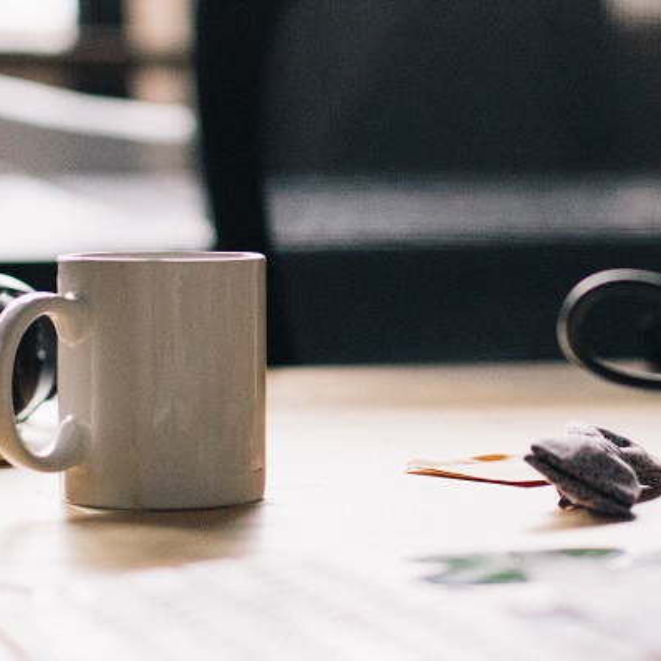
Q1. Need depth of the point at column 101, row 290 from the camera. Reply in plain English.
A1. The point at column 101, row 290 appears at a camera distance of 1.20 m.

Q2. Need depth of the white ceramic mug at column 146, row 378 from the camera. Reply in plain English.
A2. The white ceramic mug at column 146, row 378 appears at a camera distance of 1.21 m.

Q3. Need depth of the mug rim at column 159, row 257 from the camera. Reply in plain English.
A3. The mug rim at column 159, row 257 appears at a camera distance of 1.23 m.

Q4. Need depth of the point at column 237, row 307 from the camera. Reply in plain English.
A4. The point at column 237, row 307 appears at a camera distance of 1.22 m.

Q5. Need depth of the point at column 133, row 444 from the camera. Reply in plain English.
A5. The point at column 133, row 444 appears at a camera distance of 1.21 m.

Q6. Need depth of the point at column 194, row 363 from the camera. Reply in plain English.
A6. The point at column 194, row 363 appears at a camera distance of 1.21 m.

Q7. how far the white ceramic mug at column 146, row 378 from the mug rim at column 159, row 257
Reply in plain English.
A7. Between the white ceramic mug at column 146, row 378 and the mug rim at column 159, row 257, the distance is 0.05 m.

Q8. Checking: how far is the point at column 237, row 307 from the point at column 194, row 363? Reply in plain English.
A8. From the point at column 237, row 307 to the point at column 194, row 363 it is 0.03 m.

